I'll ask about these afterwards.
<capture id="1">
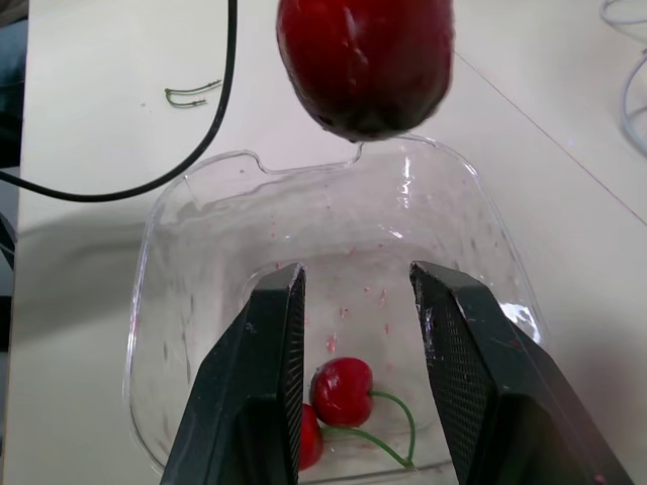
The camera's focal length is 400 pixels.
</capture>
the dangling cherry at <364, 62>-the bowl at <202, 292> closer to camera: the dangling cherry
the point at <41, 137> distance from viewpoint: 33.2 centimetres
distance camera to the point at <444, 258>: 24.4 centimetres
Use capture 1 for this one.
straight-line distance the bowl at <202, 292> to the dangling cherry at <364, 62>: 21.2 centimetres
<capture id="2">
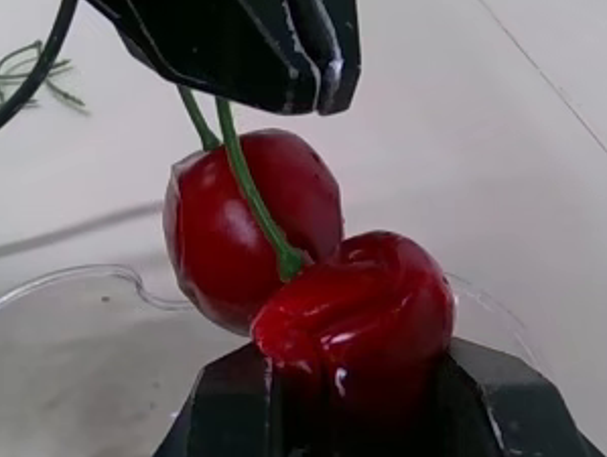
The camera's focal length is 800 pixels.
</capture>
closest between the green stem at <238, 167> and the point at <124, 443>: the green stem at <238, 167>
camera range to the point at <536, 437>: 6.9 centimetres
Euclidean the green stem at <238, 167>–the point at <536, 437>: 4.5 centimetres
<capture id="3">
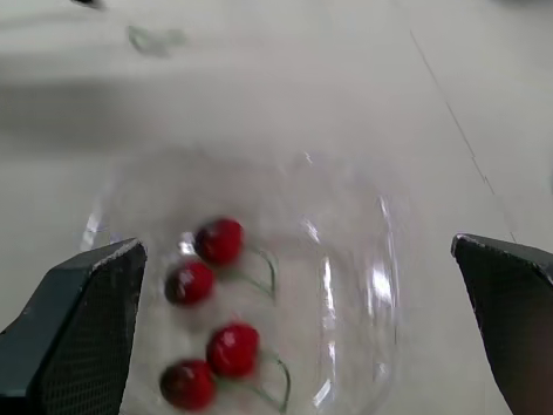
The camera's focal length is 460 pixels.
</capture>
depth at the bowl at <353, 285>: 30.0 centimetres
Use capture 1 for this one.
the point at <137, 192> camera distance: 28.7 centimetres
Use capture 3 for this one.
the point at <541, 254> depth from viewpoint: 8.1 centimetres
